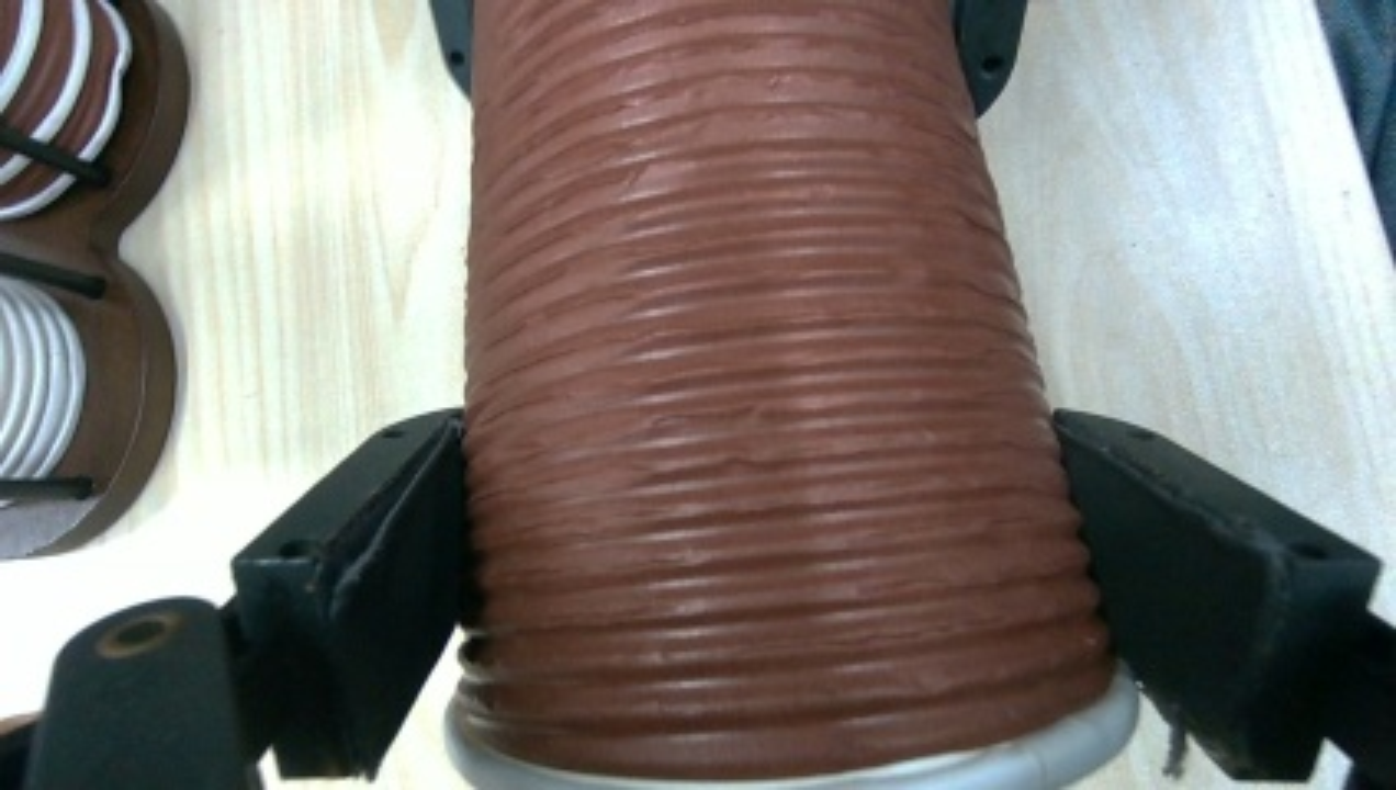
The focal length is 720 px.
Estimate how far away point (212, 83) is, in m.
0.244
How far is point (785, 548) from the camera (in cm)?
6.1
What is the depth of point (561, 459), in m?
0.069
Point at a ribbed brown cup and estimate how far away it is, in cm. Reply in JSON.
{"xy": [788, 584], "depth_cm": 6.0}
